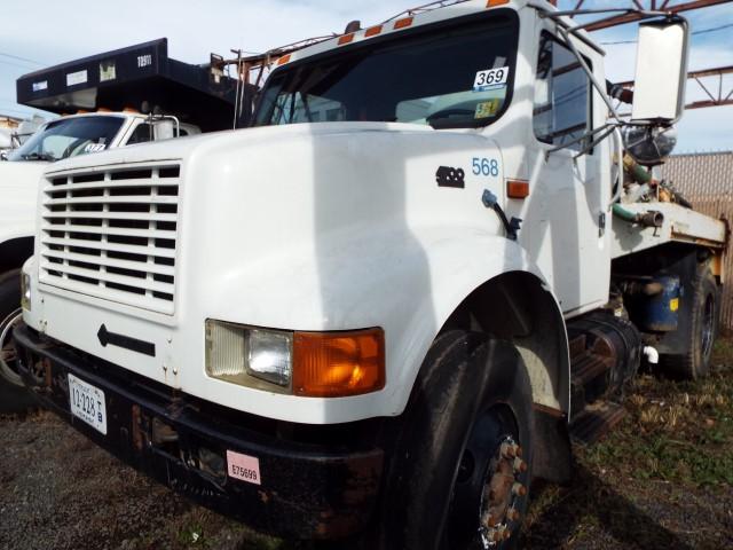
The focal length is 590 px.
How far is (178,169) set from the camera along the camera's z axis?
6.25 feet

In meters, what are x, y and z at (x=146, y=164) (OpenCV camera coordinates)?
(-0.75, -0.38, 2.02)

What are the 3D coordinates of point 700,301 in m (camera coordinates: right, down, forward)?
(2.98, 0.24, 5.28)

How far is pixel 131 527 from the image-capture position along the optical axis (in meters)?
2.77

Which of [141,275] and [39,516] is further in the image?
[39,516]

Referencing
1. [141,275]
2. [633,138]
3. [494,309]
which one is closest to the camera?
[141,275]

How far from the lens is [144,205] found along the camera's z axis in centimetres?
208

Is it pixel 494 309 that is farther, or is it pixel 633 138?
pixel 633 138

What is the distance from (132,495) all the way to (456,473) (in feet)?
6.30

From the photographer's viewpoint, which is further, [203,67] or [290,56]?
[203,67]

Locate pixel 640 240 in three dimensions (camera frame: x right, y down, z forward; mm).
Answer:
(1992, -254, 4301)

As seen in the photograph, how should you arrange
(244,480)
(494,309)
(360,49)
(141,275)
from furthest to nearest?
(360,49) → (494,309) → (141,275) → (244,480)

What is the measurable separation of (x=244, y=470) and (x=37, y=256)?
1.60m

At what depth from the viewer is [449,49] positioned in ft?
9.75

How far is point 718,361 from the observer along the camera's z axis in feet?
20.5

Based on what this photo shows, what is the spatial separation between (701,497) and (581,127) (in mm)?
2130

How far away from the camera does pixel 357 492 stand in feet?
5.53

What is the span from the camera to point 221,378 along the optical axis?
1768mm

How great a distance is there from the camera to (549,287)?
256 cm

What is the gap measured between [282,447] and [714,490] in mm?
2689

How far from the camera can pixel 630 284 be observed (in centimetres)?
508

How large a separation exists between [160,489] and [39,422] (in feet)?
4.79

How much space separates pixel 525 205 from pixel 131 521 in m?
2.40
